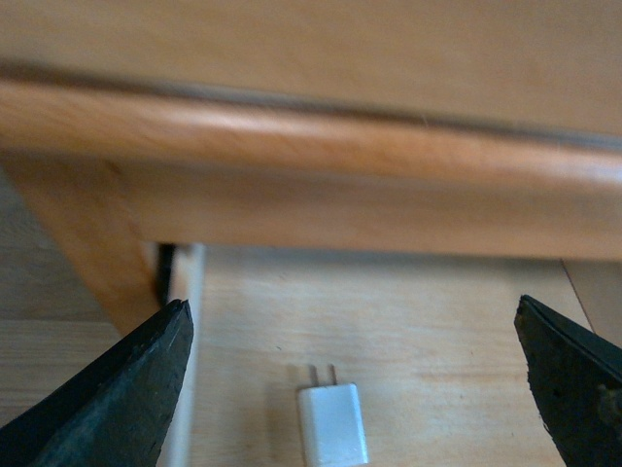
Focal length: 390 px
(1) How far away from the viewer does the surface at (231, 381) sit?
Solution: 26.6 centimetres
(2) How far away from the viewer does the charger at (332, 424) sit?
Solution: 25.0 centimetres
(3) How far away from the viewer does the surface at (389, 223) sit?
Solution: 17.9 centimetres
(4) How far away from the viewer does the surface at (578, 360) sit?
Solution: 7.7 centimetres
(5) How far away from the viewer does the surface at (192, 269) sit?
Solution: 22.6 centimetres
(6) How far away from the viewer does the surface at (76, 320) sit?
Solution: 55.5 centimetres
(7) Depth-wise, how much farther is the surface at (364, 323) than the surface at (412, 224)?
Solution: 12.7 centimetres
(8) Distance between the charger at (332, 424) and the surface at (364, 323) please
Solution: 8.4 centimetres
